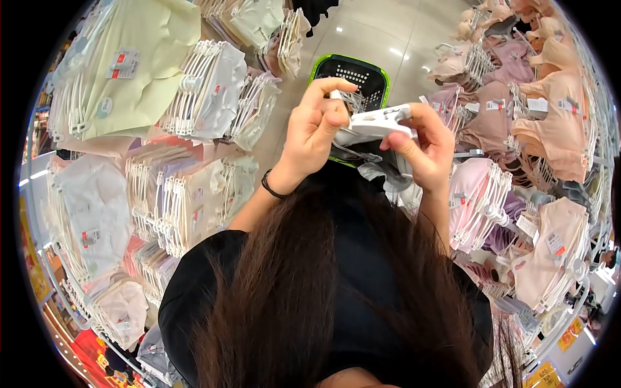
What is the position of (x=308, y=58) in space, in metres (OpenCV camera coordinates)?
(-0.124, -1.049, 1.182)

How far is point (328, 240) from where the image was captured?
0.600ft

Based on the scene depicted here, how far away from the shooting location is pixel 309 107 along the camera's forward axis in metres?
0.173

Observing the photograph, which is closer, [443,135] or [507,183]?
[443,135]

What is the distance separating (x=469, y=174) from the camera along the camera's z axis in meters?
0.507

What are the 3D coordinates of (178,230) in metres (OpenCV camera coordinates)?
(-0.437, 0.087, 0.467)

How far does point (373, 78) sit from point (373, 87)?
0.222 ft

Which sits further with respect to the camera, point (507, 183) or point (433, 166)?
point (507, 183)

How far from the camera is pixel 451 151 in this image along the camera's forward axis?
0.171m

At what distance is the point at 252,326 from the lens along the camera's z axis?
0.347 feet

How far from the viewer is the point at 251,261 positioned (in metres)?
0.147

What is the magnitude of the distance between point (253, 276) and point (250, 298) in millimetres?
19

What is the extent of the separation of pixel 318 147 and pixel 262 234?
0.097 meters

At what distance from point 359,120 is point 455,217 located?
1.741 feet

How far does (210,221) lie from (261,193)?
0.532 m

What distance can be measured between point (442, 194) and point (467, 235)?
40.8 centimetres

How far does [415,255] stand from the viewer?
18.4cm

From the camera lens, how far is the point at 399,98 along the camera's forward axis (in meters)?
1.112

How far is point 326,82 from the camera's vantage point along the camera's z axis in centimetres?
16.5

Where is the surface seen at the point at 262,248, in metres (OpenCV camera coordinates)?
(-0.052, 0.040, 0.157)
